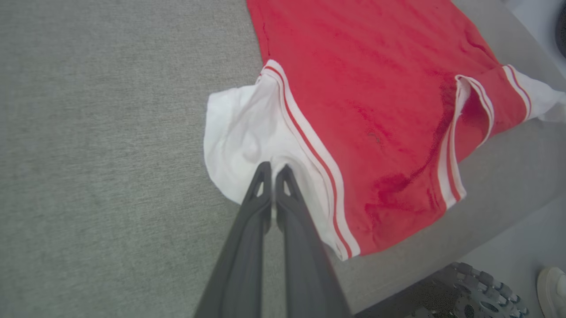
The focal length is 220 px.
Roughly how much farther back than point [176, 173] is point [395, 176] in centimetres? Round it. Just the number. 3
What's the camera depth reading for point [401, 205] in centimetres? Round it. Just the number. 17
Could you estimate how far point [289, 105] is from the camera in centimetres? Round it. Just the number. 18
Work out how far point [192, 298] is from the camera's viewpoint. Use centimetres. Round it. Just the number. 13
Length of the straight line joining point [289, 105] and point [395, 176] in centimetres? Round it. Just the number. 11
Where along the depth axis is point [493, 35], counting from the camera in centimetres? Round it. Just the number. 34
